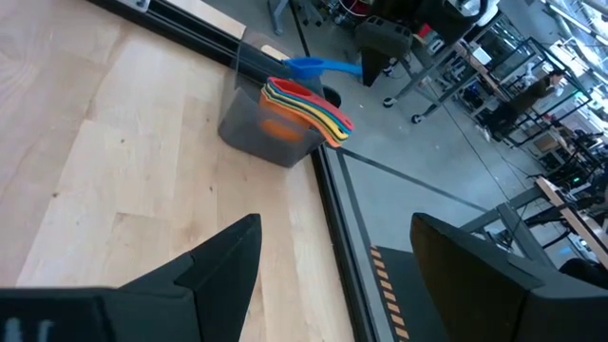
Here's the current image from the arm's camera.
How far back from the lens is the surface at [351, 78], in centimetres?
345.2 centimetres
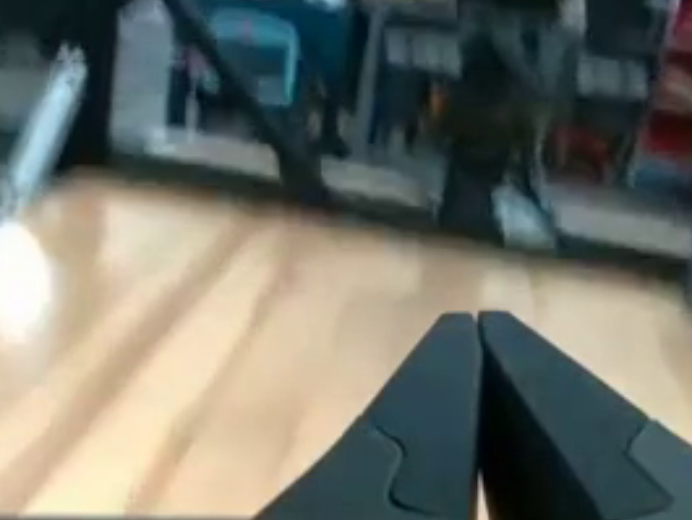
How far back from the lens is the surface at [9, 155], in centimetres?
83.1 centimetres
